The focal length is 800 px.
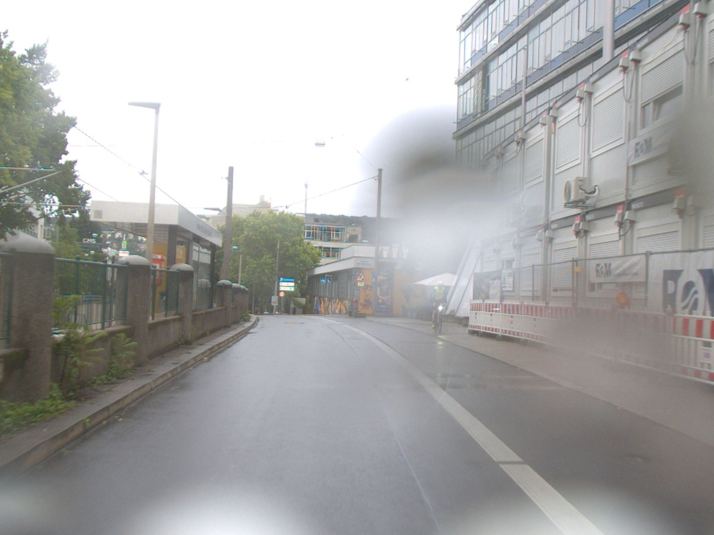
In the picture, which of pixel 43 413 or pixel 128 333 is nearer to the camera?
pixel 43 413

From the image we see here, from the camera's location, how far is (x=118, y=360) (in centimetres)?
1084

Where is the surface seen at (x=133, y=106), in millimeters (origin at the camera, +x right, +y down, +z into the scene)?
(-4115, -2821, 14819)

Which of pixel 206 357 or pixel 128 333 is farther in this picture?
pixel 206 357

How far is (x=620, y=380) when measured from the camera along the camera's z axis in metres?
12.2

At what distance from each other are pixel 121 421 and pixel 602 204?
11.4 meters

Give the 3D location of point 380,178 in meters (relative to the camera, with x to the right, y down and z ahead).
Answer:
(1.93, -6.80, 64.21)

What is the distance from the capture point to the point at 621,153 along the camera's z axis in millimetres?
15439

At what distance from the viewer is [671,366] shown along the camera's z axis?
12.5m

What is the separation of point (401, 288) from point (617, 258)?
5178 centimetres

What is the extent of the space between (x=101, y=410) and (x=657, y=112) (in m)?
10.6

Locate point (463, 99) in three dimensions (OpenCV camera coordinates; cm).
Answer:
(702, -1053, 5267)

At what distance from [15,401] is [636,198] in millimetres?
11002

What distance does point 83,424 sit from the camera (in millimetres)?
7399

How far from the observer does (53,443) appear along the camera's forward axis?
6614mm

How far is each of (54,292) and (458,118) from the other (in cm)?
4749

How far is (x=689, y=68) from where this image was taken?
12646mm

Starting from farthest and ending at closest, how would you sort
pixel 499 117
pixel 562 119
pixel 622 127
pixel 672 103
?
pixel 499 117 > pixel 562 119 > pixel 622 127 > pixel 672 103

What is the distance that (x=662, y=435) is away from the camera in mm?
7872

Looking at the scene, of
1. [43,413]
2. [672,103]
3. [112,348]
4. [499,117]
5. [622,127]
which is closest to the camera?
[43,413]

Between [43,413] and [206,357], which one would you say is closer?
[43,413]

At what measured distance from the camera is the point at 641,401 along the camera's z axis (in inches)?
389

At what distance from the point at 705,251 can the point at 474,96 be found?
39.0 metres
